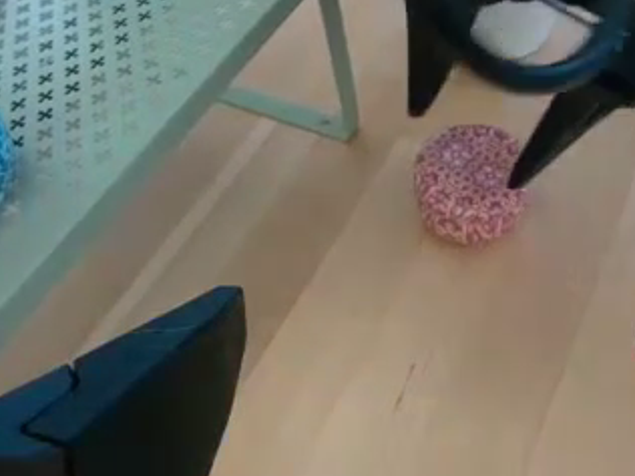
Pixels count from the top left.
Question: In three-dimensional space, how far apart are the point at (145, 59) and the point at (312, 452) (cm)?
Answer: around 19.3 centimeters

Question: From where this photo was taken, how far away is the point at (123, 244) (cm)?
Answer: around 40.5 centimeters

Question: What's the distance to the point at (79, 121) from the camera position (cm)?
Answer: around 26.2 centimeters

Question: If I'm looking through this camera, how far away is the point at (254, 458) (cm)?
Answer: around 31.7 centimeters

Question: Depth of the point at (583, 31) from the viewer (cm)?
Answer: around 43.4 centimeters

